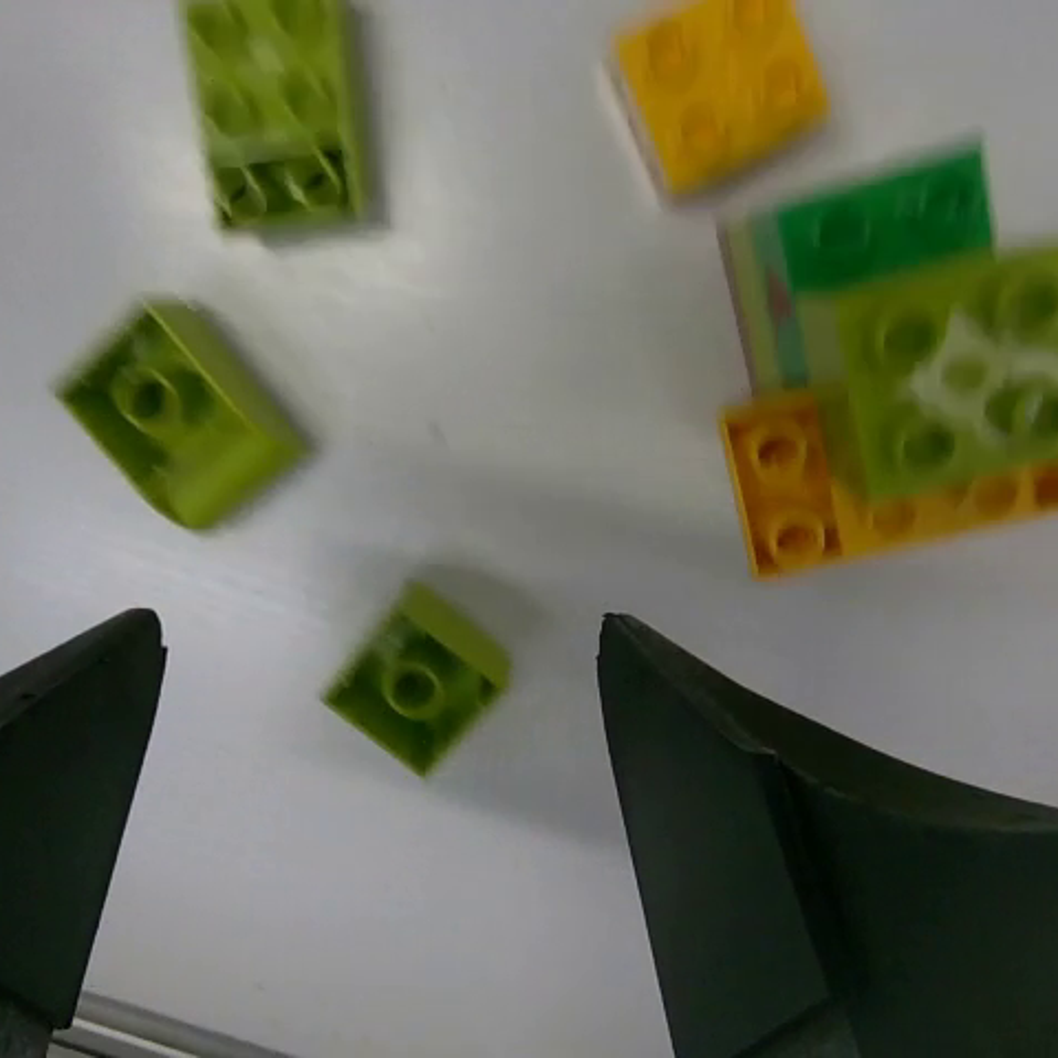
If you cut the photo vertically between the dark green lego at pixel (426,673) and the lime brick at pixel (181,417), would the lime brick at pixel (181,417) be on the right-hand piece?
A) yes
B) no
B

After rotating the picture half a turn, is the dark green lego at pixel (426,673) on the right or left of the orange-yellow brick at pixel (721,76)?
A) right
B) left
A

If the camera were centred on the lime brick at pixel (181,417) and should pan to centre the orange-yellow brick at pixel (721,76), which pan direction would be an error, right or left?
A) left
B) right
A

Cutting away the image from the top down, is the dark green lego at pixel (426,673) gone before the lime brick at pixel (181,417)?
A) no
B) yes
A

